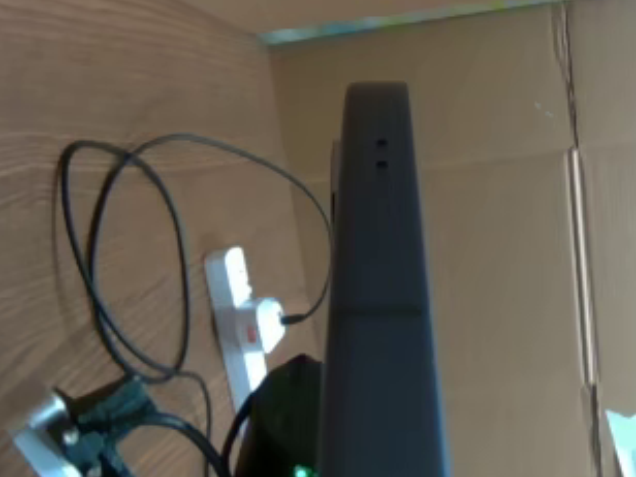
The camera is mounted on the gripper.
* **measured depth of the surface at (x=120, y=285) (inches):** 20.7
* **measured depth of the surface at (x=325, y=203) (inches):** 42.6
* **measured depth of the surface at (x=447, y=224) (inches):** 41.1
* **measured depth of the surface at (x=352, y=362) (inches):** 3.2
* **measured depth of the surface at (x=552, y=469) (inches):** 42.2
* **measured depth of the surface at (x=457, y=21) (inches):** 39.3
